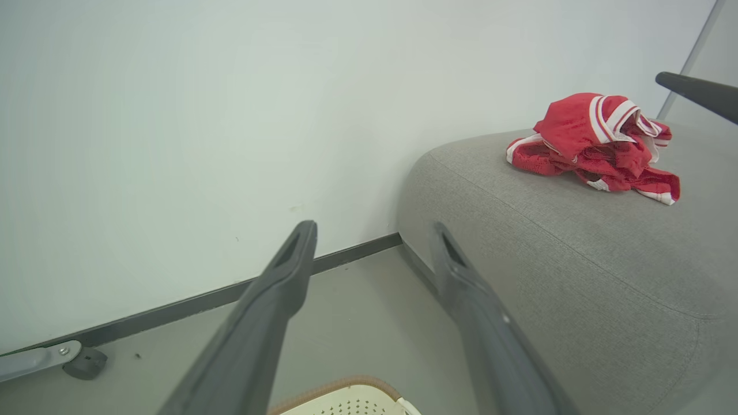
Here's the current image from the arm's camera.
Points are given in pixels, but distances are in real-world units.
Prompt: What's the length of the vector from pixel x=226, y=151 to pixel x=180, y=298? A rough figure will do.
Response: 34 cm.

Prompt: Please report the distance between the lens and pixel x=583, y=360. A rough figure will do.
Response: 37 cm.

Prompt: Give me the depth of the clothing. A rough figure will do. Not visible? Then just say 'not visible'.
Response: 40 cm.

